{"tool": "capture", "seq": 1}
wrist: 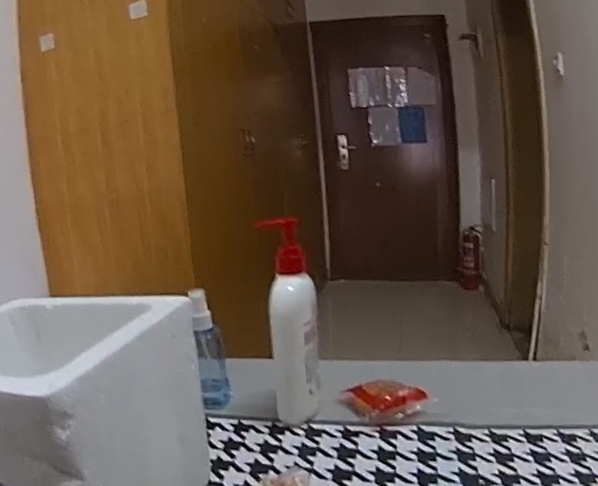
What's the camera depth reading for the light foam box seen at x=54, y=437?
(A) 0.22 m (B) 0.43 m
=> A
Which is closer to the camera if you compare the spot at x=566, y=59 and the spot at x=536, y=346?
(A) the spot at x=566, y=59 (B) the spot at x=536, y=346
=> A
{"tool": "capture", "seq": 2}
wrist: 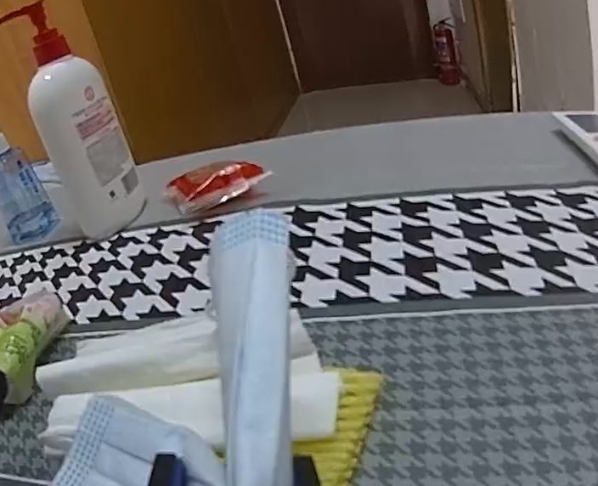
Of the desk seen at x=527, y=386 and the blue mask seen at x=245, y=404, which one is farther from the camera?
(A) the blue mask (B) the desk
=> B
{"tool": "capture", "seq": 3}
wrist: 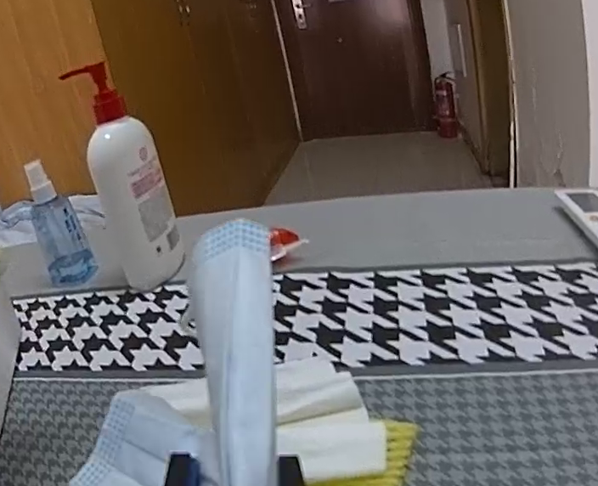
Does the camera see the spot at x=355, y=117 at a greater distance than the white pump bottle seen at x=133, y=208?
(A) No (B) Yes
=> B
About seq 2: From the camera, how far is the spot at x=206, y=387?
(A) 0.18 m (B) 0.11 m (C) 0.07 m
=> A
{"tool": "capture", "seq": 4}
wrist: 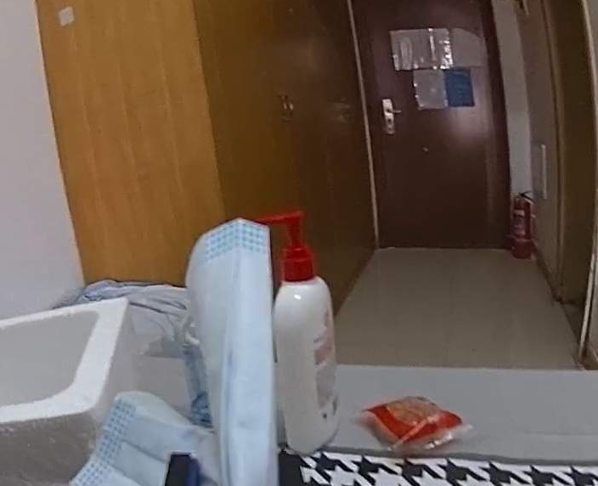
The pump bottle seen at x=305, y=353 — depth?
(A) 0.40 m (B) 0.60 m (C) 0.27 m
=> A
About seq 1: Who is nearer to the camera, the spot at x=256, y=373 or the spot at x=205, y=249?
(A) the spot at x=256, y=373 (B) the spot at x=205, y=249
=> A
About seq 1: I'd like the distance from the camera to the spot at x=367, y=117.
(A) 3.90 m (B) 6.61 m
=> A
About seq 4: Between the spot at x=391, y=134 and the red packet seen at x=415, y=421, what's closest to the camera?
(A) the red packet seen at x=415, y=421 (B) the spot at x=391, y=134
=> A
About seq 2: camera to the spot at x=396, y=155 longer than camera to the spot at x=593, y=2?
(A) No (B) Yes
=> A
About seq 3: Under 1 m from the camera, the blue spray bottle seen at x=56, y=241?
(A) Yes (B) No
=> A
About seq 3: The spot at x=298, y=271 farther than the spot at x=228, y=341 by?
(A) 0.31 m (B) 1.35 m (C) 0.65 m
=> A
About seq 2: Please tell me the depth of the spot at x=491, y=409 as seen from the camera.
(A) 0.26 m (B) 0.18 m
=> B
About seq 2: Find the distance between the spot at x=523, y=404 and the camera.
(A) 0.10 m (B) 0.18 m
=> B
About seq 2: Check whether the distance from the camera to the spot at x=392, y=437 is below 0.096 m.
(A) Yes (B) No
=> B
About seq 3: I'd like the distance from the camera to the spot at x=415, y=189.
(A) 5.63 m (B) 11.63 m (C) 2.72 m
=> C
